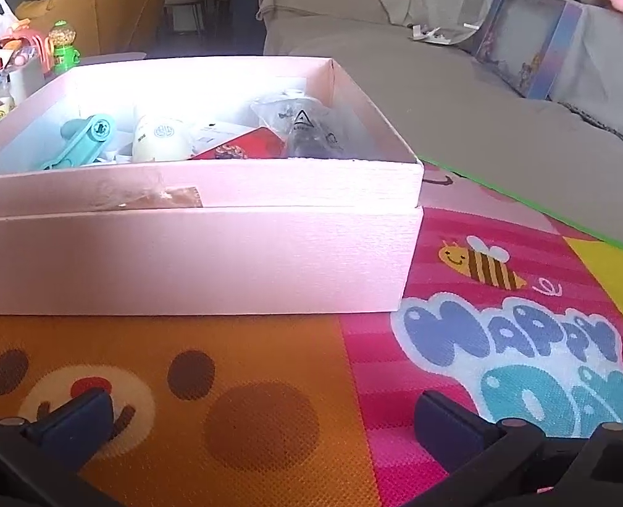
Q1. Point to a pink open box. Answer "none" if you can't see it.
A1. x=176, y=251

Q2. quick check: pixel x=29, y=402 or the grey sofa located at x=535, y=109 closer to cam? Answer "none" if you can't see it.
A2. Pretty sure it's pixel x=29, y=402.

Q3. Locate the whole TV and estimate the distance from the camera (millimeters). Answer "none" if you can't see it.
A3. none

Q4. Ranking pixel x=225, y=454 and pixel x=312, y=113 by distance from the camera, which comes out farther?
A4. Pixel x=312, y=113 is more distant.

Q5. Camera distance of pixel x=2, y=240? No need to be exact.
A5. Roughly 150 millimeters.

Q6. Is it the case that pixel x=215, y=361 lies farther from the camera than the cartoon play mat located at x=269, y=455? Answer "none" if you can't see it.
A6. Yes

